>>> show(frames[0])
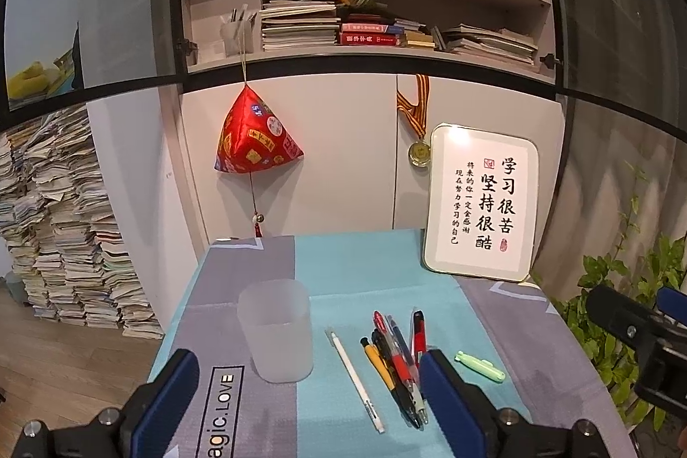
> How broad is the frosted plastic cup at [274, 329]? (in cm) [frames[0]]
Around 6.7 centimetres across.
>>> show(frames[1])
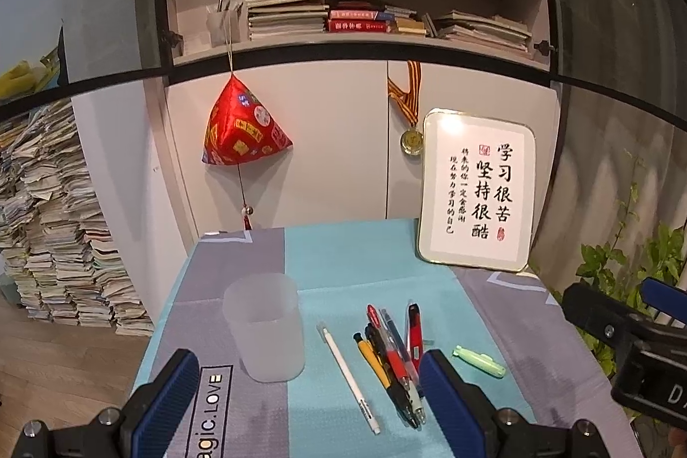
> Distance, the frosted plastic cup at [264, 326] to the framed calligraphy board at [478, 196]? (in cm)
I'd say 37.3 centimetres.
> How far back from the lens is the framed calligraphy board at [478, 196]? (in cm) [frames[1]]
Somewhere near 41.4 centimetres.
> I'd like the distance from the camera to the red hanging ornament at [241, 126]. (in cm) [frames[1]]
It's roughly 52.7 centimetres from the lens.
